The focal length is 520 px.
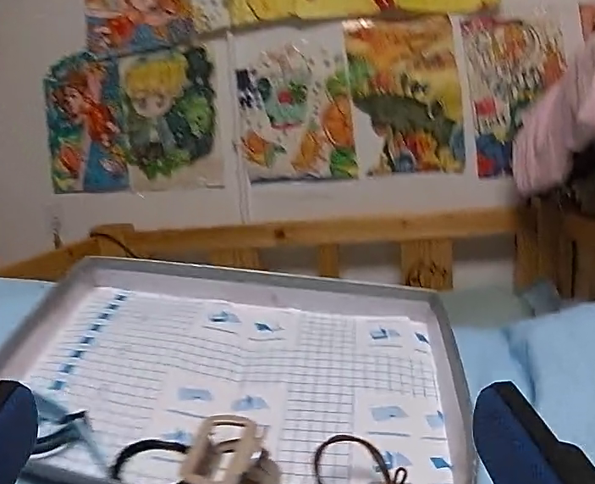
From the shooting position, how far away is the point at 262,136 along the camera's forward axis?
1210mm

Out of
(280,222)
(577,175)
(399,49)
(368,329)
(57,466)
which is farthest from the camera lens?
(280,222)

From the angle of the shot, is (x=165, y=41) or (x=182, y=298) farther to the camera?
(x=165, y=41)

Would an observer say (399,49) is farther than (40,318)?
Yes

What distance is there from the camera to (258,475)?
0.30 m

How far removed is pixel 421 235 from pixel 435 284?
0.385 feet

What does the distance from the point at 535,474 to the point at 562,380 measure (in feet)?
1.10

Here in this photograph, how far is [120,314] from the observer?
18.08 inches

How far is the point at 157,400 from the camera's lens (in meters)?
0.37

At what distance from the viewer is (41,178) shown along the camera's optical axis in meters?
1.32

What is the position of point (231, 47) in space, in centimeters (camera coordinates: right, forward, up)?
(-15.2, 118.2, 46.4)

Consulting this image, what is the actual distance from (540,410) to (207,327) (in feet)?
0.94

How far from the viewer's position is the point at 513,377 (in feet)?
1.33

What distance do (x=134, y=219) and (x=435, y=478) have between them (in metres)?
1.13

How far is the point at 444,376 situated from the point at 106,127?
1137 millimetres

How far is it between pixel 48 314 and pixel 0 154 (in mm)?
1153

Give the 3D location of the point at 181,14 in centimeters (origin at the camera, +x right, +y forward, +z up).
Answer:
(-27.9, 118.3, 56.3)

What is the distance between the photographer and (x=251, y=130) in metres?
1.21

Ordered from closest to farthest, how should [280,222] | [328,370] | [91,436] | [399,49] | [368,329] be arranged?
[91,436]
[328,370]
[368,329]
[399,49]
[280,222]

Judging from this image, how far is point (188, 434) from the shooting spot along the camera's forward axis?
0.34 metres

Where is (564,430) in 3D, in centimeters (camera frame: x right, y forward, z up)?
(18.5, 30.8, -12.8)

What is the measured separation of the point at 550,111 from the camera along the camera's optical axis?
910 millimetres

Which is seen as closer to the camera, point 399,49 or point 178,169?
point 399,49
